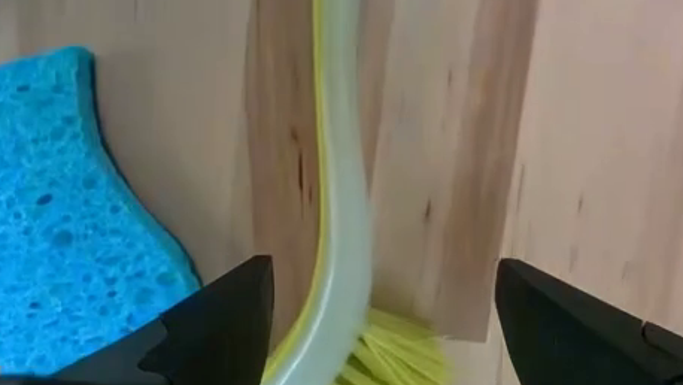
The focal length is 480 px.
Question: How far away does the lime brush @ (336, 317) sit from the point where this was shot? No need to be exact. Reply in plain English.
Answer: The lime brush @ (336, 317) sits about 0.13 m away.

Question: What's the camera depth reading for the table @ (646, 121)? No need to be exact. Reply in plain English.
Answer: About 0.15 m from the camera.

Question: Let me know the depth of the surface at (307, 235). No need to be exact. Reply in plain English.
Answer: Around 0.16 m.

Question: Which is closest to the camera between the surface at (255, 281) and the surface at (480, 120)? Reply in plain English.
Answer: That would be the surface at (255, 281).

